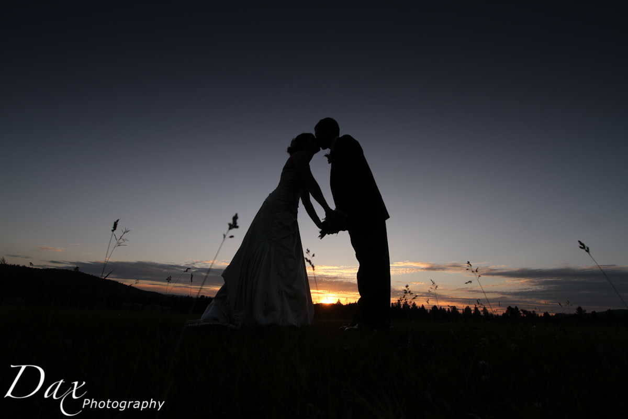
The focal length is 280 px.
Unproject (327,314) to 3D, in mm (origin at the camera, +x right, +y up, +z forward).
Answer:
(438, -3440, 9031)

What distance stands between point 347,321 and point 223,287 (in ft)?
12.6

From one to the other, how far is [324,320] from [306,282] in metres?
2.93

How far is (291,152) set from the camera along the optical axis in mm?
5387

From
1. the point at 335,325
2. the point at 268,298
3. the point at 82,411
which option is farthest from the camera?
the point at 335,325

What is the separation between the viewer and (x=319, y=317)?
24.1ft

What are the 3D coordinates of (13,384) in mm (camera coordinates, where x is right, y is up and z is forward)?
(-1305, -760, 1195)

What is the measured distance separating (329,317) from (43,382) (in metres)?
8.65

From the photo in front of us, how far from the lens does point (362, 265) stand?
14.6ft

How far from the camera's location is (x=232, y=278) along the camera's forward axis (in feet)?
14.5

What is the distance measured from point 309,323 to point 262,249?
56.7 inches

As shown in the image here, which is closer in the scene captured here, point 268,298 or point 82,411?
point 82,411

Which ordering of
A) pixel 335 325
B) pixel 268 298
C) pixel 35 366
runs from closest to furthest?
pixel 35 366 → pixel 268 298 → pixel 335 325

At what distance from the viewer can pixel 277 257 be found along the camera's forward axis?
4.48 metres

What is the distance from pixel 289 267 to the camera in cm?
453

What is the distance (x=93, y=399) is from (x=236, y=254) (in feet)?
11.6

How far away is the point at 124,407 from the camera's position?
107cm

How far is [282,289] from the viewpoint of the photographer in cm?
432

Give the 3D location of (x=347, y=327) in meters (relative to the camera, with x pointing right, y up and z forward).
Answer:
(0.50, -1.77, 4.14)

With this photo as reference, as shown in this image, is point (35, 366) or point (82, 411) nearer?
point (82, 411)

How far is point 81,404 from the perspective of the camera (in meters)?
1.12

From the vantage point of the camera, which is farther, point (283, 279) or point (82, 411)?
point (283, 279)

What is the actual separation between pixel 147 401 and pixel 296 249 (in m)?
3.69
